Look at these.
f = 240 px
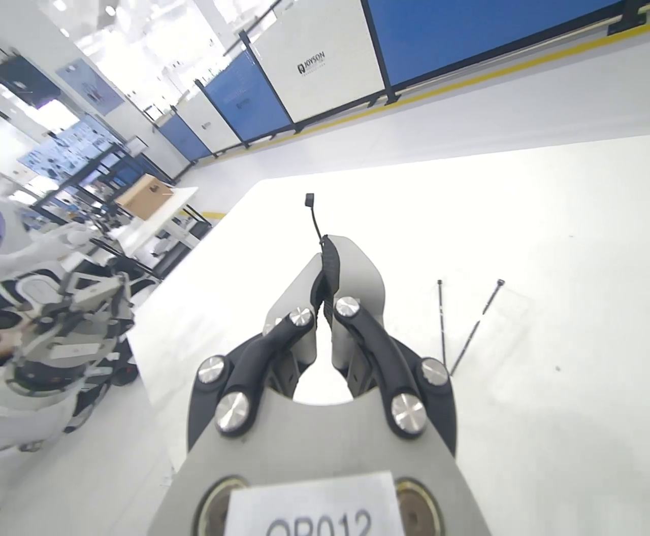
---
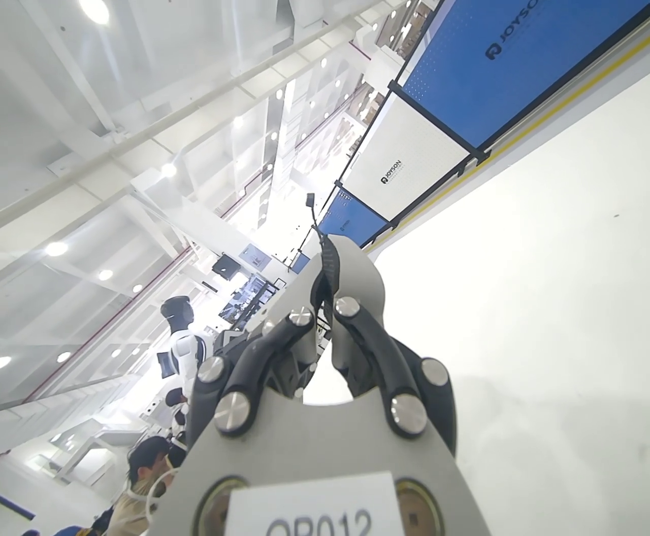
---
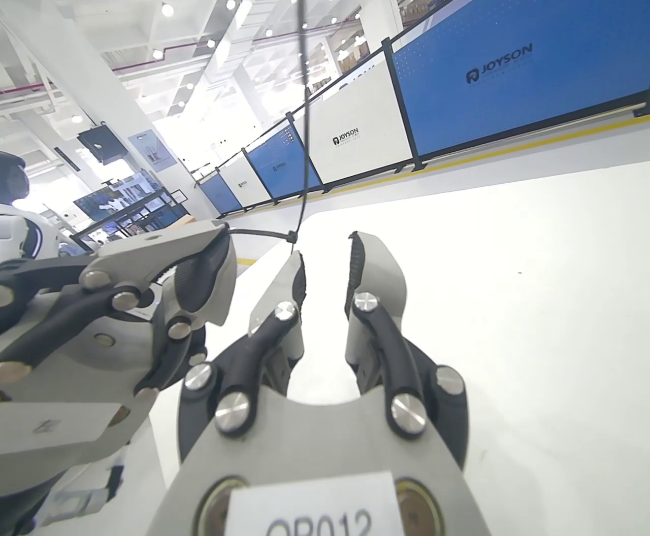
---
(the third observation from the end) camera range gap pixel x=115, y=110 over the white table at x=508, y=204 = 303 cm
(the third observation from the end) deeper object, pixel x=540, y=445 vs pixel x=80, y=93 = Pixel x=80, y=93
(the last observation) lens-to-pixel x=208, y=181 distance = 410 cm
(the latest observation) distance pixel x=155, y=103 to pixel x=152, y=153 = 277 cm
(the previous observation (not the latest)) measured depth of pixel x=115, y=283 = 563 cm
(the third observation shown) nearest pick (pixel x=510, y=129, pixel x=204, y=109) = Pixel x=510, y=129
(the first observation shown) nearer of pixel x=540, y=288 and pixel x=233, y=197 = Pixel x=540, y=288
